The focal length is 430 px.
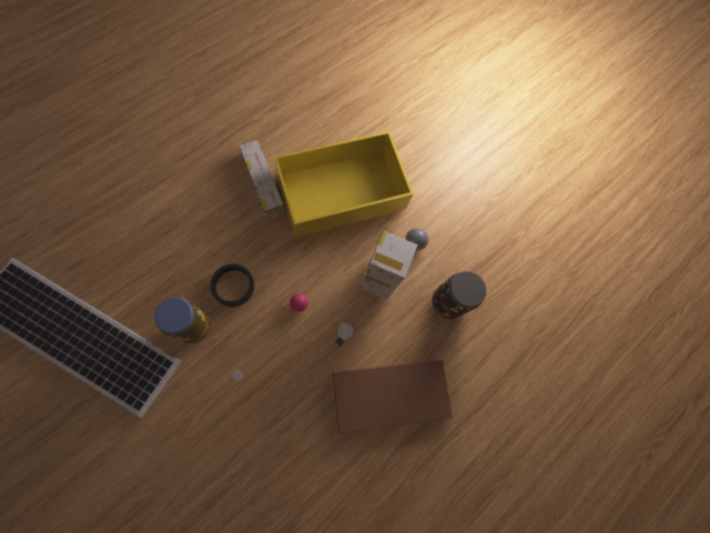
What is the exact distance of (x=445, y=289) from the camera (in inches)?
36.01

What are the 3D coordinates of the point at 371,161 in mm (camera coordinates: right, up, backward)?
(41, 268, -1103)

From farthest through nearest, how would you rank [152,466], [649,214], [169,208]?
[649,214] > [169,208] > [152,466]

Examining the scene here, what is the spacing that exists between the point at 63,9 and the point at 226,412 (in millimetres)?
1128

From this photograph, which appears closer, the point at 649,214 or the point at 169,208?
the point at 169,208

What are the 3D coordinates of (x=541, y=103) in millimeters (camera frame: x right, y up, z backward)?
(526, 457, -1214)

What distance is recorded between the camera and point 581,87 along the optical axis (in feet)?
4.09

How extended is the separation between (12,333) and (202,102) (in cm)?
67.5

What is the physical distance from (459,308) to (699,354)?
0.65 metres

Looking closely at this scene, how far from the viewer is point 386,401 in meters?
0.92

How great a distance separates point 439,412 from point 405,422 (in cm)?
7.8

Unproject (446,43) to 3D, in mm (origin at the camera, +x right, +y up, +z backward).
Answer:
(263, 638, -1239)

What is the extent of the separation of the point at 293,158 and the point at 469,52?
638 millimetres

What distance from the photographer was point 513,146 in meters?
1.16

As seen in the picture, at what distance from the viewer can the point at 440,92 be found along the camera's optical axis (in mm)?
1189

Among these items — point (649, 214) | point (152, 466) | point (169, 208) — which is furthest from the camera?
point (649, 214)

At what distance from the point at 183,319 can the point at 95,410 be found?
0.968 ft

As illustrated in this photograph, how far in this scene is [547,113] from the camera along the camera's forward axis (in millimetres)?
1206

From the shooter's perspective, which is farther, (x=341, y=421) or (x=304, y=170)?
(x=304, y=170)

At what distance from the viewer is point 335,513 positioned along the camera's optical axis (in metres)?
0.87

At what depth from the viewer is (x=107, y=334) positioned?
0.91 meters

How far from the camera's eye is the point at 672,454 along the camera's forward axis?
3.197 feet

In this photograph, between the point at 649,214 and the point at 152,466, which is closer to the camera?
the point at 152,466
